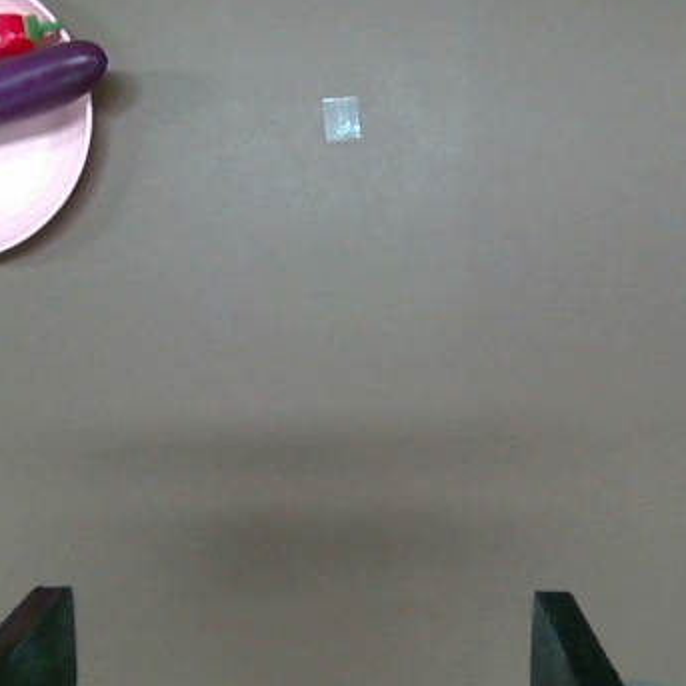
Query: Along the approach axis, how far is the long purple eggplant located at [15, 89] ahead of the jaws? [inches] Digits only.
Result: 13.4
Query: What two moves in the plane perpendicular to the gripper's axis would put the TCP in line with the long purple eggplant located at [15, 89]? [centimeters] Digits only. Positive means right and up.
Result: [-20.6, 17.5]
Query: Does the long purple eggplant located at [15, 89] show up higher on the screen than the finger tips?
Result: yes
